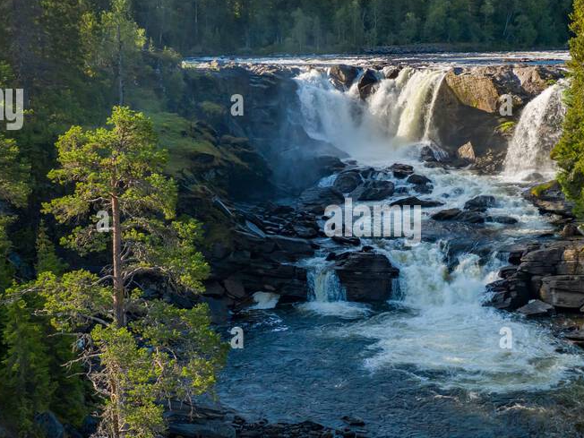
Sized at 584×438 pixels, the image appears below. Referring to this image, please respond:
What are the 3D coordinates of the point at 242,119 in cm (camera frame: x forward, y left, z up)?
(7097, 483, 1000)

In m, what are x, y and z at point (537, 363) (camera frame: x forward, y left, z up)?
(33.08, -12.51, -7.33)

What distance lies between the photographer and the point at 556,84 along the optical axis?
59040 millimetres

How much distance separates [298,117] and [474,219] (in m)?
30.7

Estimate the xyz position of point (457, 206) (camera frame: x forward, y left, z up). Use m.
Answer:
(52.26, -12.96, 0.99)

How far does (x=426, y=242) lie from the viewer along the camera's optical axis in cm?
4670

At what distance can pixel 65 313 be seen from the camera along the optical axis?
15.3 meters

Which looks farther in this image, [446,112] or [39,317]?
[446,112]

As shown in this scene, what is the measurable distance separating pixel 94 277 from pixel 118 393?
2.48 metres

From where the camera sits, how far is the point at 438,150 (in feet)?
218

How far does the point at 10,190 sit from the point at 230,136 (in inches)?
1531

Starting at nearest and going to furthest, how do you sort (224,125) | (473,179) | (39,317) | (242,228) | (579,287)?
(39,317) < (579,287) < (242,228) < (473,179) < (224,125)

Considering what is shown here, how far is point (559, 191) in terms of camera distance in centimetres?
5006

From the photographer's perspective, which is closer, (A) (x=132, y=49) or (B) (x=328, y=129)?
(A) (x=132, y=49)

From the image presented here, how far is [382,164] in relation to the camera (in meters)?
65.9

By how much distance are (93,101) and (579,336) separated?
132ft

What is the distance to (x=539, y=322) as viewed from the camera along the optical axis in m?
38.3

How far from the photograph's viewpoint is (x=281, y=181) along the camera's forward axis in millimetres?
64686

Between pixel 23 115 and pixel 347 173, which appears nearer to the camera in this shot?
pixel 23 115

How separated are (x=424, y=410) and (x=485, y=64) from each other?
171 ft

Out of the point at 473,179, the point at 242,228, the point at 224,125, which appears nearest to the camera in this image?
the point at 242,228

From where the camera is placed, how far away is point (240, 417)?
1180 inches

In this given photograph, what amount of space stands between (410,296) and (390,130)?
3198cm
